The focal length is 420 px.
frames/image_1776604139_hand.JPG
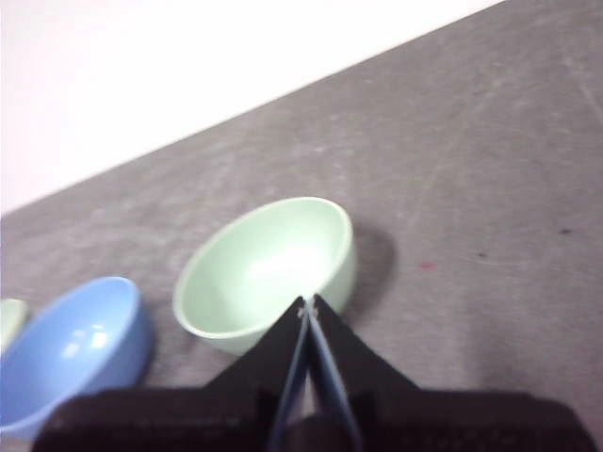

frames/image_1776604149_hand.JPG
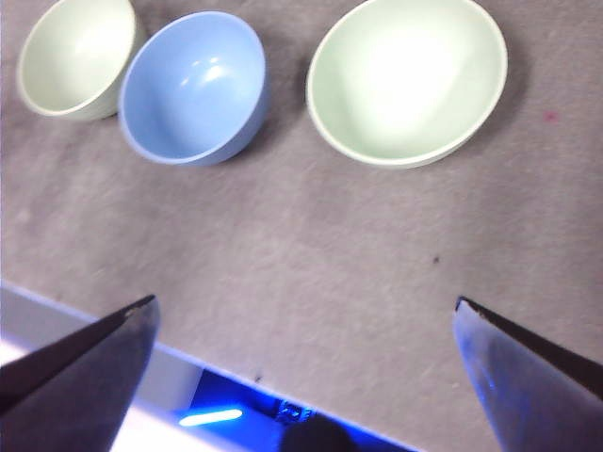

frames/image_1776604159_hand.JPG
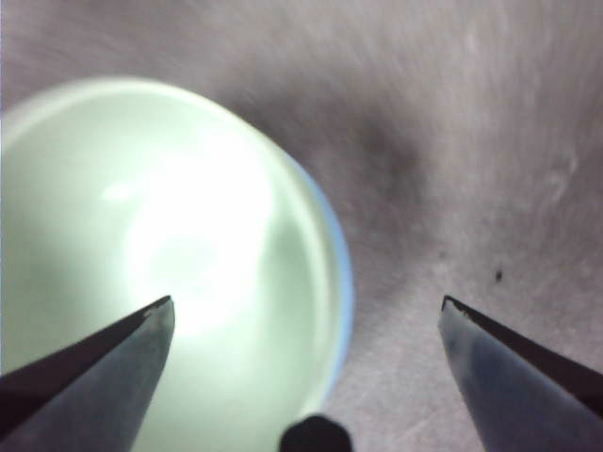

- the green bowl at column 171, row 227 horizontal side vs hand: left
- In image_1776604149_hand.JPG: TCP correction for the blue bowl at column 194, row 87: left by 10.9 cm, then up by 4.8 cm
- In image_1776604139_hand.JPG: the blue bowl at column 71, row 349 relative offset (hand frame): left by 21.3 cm, then down by 17.1 cm, then forward by 20.2 cm
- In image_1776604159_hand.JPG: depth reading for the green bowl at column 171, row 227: 20.6 cm
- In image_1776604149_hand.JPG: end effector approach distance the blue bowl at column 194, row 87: 31.6 cm
